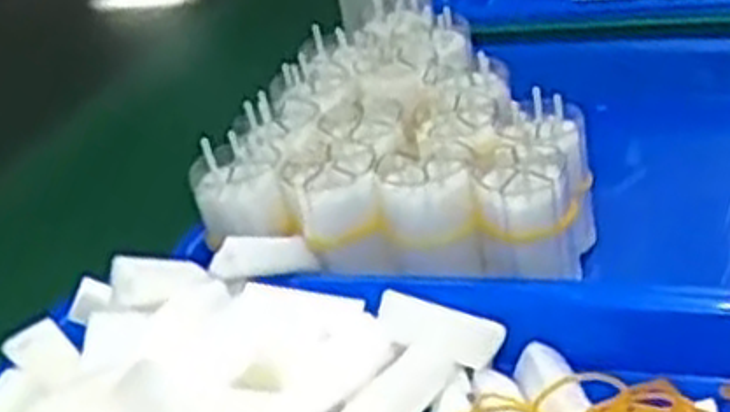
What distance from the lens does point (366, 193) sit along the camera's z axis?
48.9cm

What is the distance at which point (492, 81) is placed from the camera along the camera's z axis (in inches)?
21.91

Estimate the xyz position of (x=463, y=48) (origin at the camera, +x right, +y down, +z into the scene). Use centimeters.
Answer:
(4.9, -7.8, 60.0)

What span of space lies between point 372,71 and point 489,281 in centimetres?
16.4

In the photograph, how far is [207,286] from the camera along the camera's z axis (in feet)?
1.454

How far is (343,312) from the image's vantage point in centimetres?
45.3

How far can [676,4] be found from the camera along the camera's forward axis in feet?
2.312

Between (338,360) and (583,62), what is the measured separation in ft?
0.942

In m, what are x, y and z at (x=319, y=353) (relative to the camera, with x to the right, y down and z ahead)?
(-0.017, 0.055, 0.448)

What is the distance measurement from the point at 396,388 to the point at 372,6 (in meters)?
0.277

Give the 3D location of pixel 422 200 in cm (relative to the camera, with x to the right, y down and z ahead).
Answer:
(2.3, -0.2, 48.0)

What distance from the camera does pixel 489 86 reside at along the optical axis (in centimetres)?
54.9

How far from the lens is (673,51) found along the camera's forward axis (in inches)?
26.05

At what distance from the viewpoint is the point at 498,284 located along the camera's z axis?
17.90 inches

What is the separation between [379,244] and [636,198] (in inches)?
5.88

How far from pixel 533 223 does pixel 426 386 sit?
8.0cm

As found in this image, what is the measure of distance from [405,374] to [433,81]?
17.2 cm

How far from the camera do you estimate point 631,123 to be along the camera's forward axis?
2.108 ft
